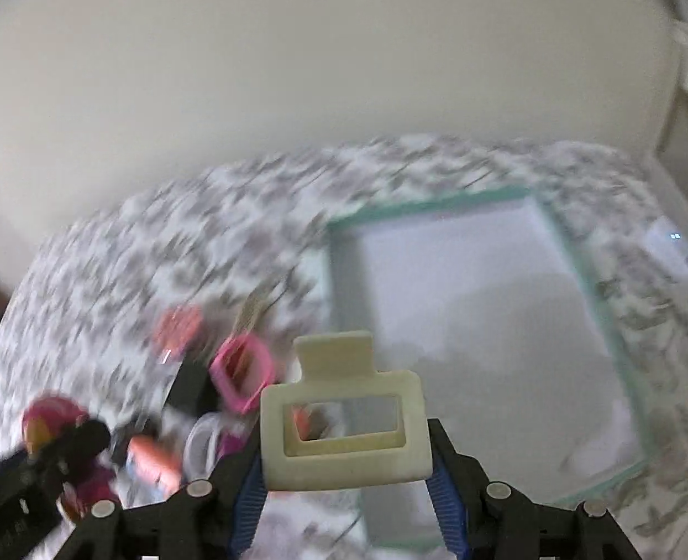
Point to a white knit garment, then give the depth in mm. no white knit garment in view
